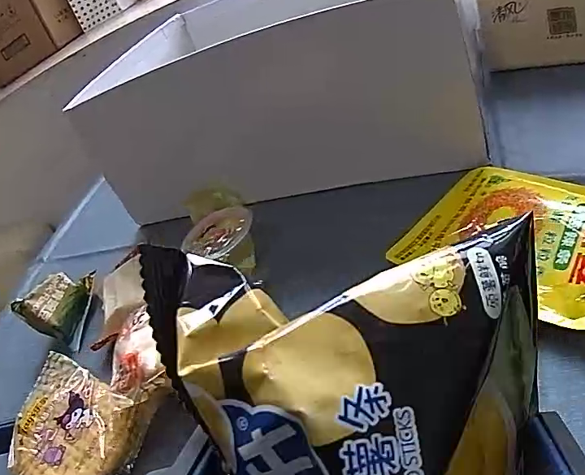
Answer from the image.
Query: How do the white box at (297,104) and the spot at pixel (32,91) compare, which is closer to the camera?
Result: Pretty sure it's the white box at (297,104).
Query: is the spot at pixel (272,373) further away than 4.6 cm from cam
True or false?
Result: True
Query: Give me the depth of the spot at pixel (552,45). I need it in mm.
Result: It's 347 mm away.
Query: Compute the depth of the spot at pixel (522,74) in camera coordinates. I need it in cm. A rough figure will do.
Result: I'd say 37 cm.
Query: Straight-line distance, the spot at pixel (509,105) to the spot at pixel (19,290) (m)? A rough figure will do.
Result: It's about 0.46 m.
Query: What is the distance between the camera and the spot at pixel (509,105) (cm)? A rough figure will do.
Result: About 34 cm from the camera.
